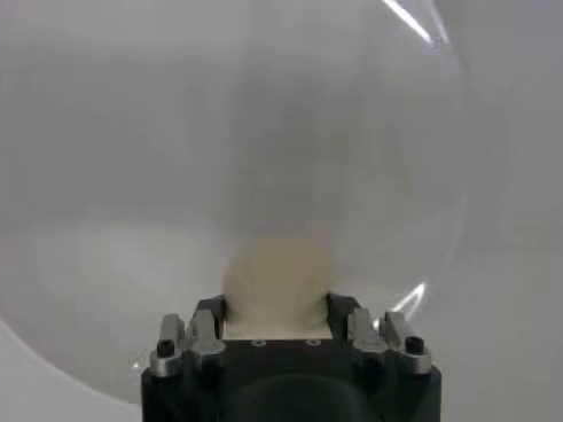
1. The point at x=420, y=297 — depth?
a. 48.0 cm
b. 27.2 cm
b
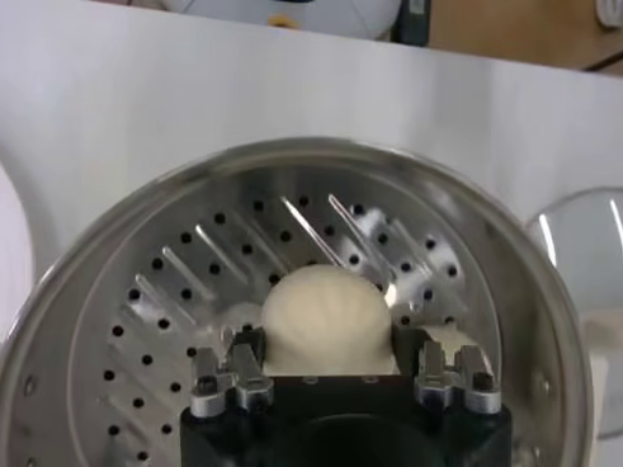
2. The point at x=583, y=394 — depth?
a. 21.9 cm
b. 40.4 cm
a
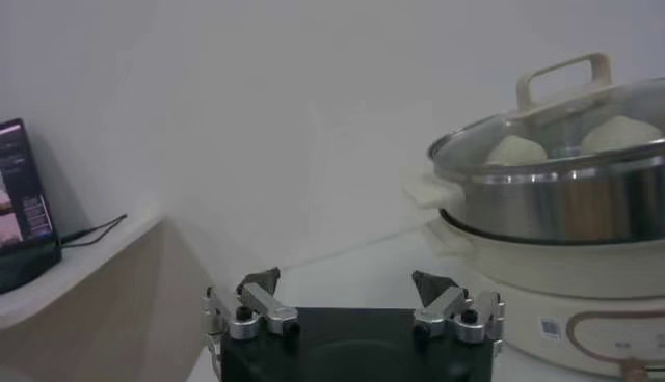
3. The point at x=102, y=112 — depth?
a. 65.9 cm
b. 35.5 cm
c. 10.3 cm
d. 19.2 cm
a
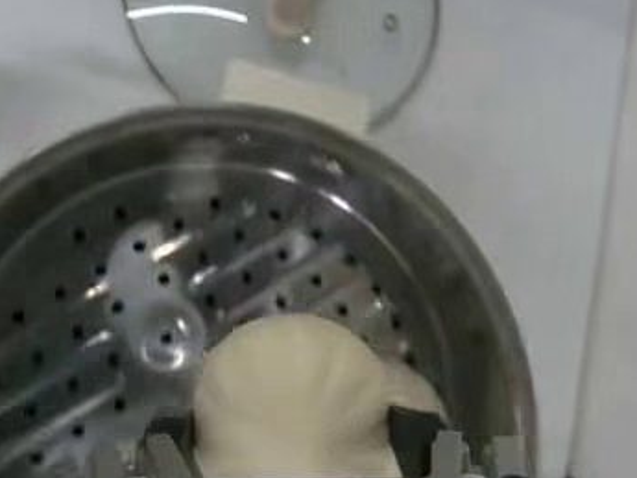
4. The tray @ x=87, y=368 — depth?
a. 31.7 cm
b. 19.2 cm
a
